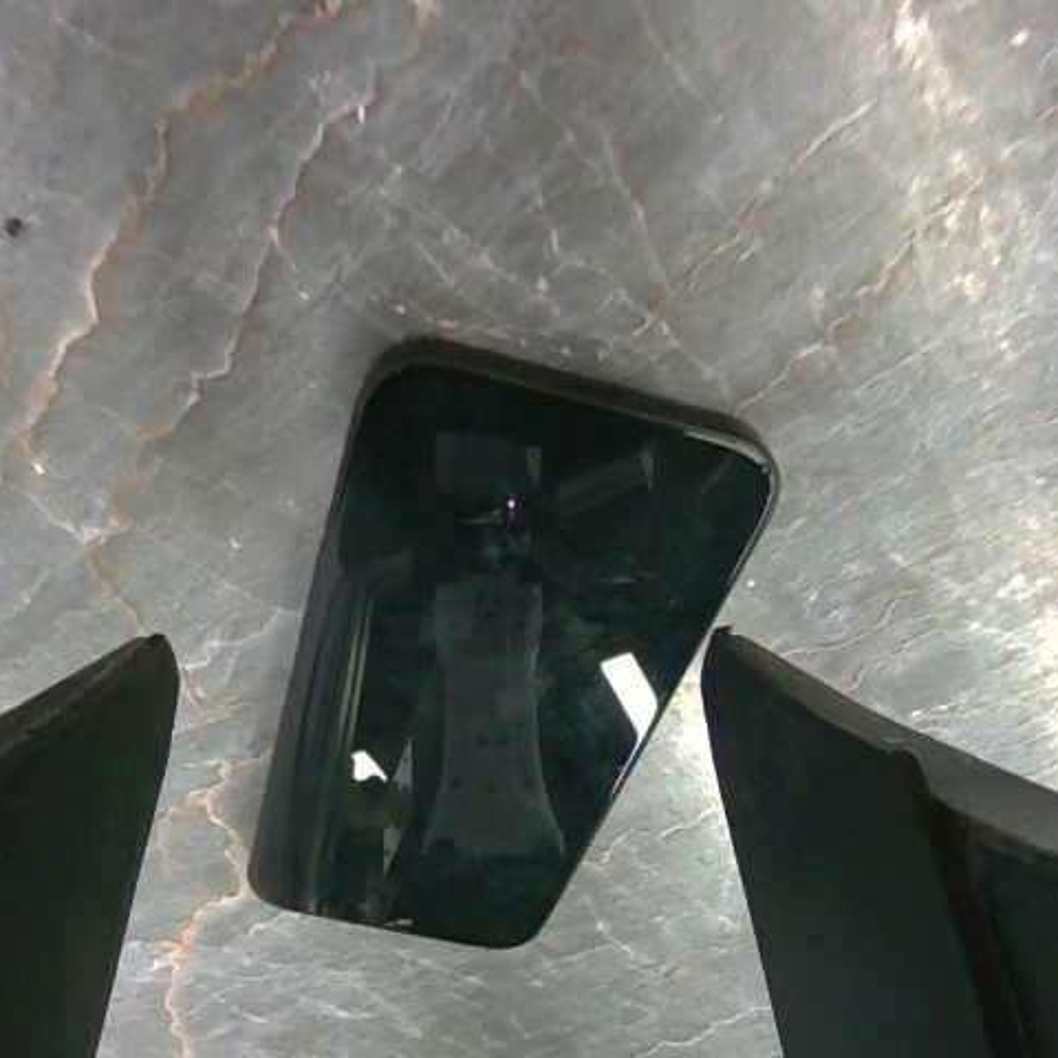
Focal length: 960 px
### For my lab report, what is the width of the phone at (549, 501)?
7 centimeters

